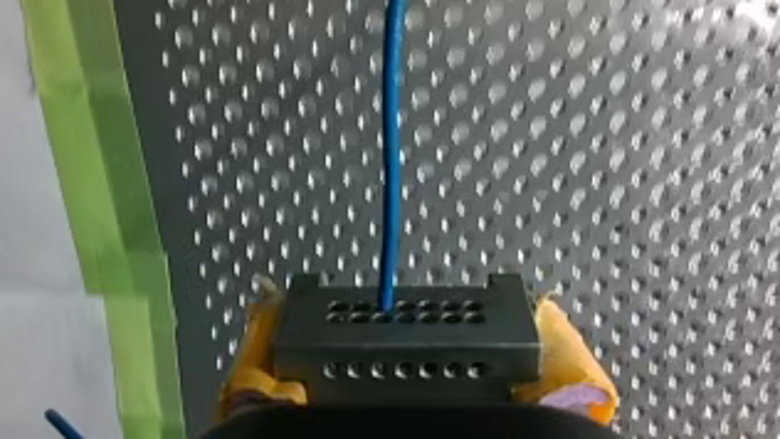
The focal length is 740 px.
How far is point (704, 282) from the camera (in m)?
0.40
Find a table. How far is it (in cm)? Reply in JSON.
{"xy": [667, 156], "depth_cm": 38.4}
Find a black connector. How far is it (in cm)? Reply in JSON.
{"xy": [406, 319], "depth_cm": 11.9}
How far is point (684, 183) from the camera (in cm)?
38.6
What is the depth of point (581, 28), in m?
0.37
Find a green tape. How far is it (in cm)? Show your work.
Location: (80, 131)
Endpoints: (66, 202), (148, 185)
Size in pixels = √((148 − 66)² + (202 − 185)²) = 84 px
Real size ≈ 4.9 cm
Depth = focal length × real size ÷ size in pixels = 740 × 4.9 ÷ 84 = 43.2 cm
